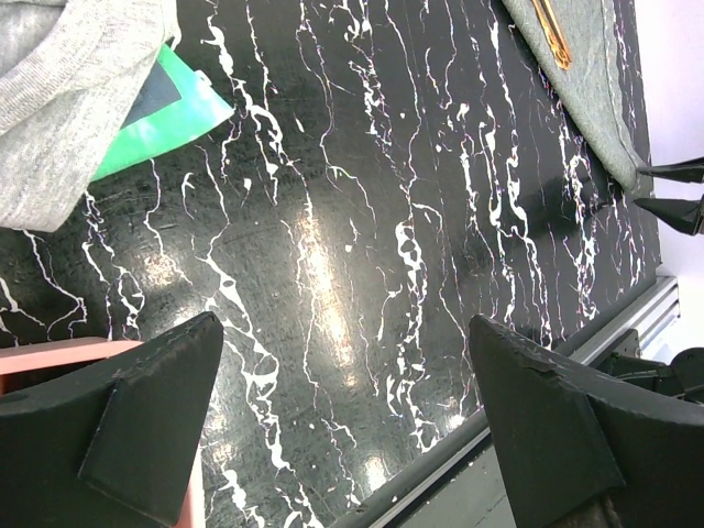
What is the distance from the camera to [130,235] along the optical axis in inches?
9.33

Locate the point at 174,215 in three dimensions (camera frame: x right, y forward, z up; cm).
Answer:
(-10.5, 25.1, 3.1)

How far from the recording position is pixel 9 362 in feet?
0.460

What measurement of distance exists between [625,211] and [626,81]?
7.60 inches

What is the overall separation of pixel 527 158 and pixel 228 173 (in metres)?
0.344

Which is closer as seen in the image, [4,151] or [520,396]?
[520,396]

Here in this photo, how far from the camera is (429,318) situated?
38.1cm

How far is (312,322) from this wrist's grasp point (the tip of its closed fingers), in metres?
0.163

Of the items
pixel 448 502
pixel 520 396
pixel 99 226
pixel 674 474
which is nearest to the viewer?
pixel 674 474

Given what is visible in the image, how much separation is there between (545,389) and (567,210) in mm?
496

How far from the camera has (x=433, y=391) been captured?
0.386 meters

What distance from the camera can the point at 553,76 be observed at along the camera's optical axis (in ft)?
1.614

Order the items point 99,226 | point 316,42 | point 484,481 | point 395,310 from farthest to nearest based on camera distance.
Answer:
point 484,481 → point 395,310 → point 316,42 → point 99,226

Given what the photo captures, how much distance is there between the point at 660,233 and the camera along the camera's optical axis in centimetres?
74.0

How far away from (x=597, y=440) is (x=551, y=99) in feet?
1.715

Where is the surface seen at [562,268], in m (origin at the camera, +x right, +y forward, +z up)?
(0.255, 0.521, -0.001)

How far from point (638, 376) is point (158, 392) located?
599 mm

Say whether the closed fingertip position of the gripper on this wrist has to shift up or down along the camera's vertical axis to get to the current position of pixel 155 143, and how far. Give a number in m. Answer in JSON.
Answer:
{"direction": "up", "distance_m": 0.084}

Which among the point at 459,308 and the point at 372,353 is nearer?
the point at 372,353

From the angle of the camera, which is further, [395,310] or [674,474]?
[395,310]

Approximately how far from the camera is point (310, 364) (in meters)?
0.308

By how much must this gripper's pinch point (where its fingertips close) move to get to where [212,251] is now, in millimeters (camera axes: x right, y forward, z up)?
(-85, 116, 30)

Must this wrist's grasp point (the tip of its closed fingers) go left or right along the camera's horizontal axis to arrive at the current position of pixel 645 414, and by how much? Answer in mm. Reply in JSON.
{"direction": "right", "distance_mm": 48}

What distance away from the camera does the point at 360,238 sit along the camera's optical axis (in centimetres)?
33.4

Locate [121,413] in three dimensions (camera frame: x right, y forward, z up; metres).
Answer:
(-0.044, 0.081, -0.027)

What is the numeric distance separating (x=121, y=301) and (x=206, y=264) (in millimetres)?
51

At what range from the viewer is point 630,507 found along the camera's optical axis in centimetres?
6.9
